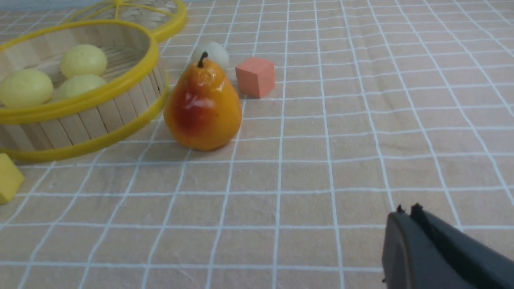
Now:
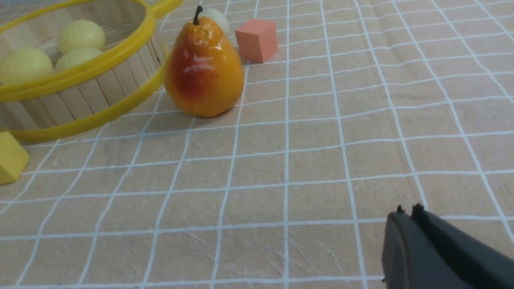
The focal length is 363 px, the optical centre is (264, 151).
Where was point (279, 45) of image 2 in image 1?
[276, 82]
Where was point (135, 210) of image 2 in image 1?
[128, 243]
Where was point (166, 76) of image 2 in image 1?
[166, 110]
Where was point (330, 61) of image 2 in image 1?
[324, 103]
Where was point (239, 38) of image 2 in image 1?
[238, 73]
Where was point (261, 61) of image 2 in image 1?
[258, 97]
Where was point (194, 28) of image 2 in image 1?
[198, 70]
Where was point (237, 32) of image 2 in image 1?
[237, 69]
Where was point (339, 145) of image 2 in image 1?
[329, 190]
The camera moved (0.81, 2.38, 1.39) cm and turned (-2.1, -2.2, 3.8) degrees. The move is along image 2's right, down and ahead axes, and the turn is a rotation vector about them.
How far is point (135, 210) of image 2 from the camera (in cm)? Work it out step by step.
In image 1: (128, 243)
Lens distortion: small
Without the rotation = (128, 243) rotated by (2.1, 2.2, -3.8) degrees = (151, 236)
Shift in y = 236 - 210 = 26 px
Pixels from centre = 236 - 151 = 85 px
Depth = (focal length · move down - pixels from centre · move ahead) / shift = (363 · 2.38 - 85 · 1.39) / 26 = (863.94 - 118.15) / 26 = 745.79 / 26 = 28.7 cm
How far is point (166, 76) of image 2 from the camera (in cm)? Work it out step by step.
In image 1: (166, 110)
Lens distortion: small
Without the rotation = (166, 110) rotated by (2.1, 2.2, -3.8) degrees = (177, 103)
Shift in y = 103 - 76 = 27 px
Pixels from centre = 103 - 151 = -48 px
Depth = (focal length · move down - pixels from centre · move ahead) / shift = (363 · 2.38 - (-48) · 1.39) / 27 = (863.94 - (-66.72)) / 27 = 930.66 / 27 = 34.5 cm
